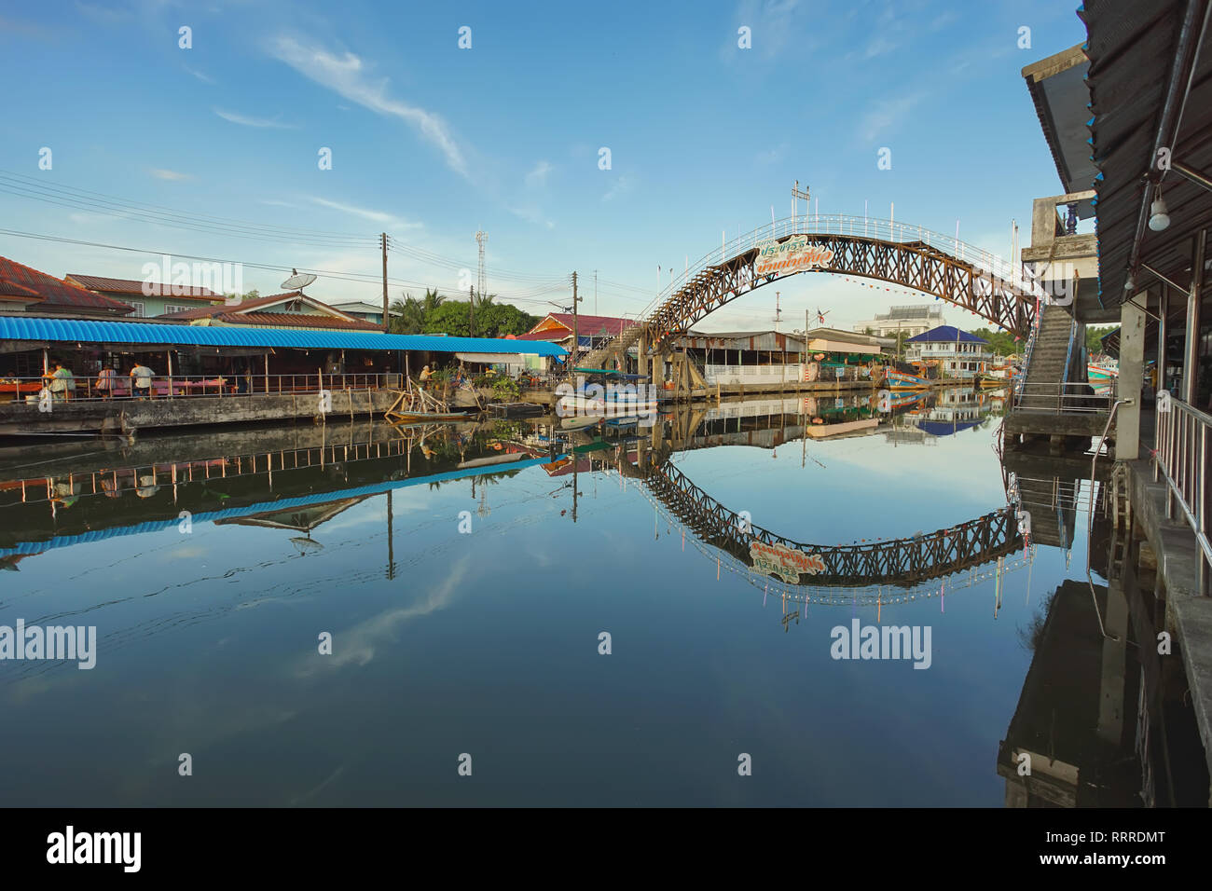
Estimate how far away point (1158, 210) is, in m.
4.465
